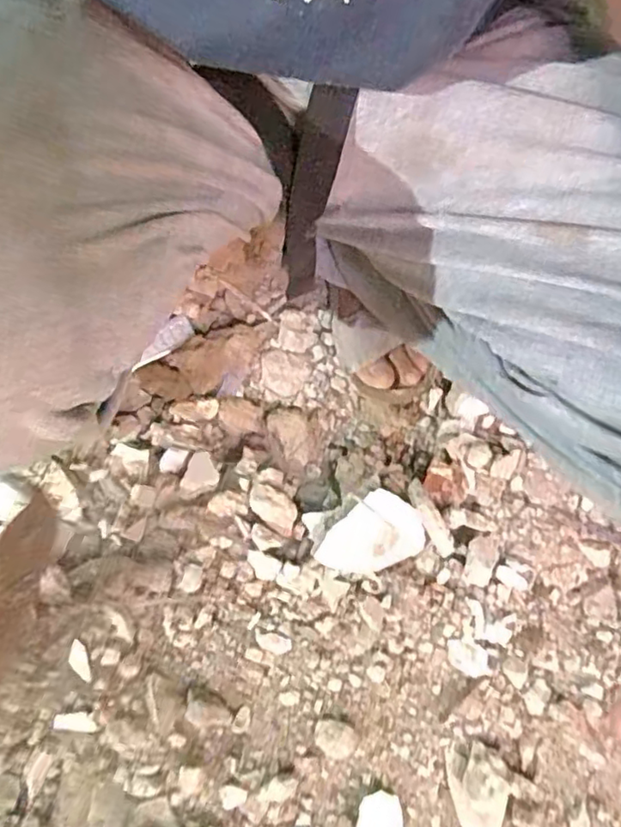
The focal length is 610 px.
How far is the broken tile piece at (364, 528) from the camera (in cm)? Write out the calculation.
Edge pixels: (338, 572), (412, 506)
True size ≈ 8.2 cm
Apparent size = √((412 - 338)² + (572 - 506)²) = 99 px
Depth = focal length × true size / apparent size = 610 × 8.2 / 99 = 50.5 cm
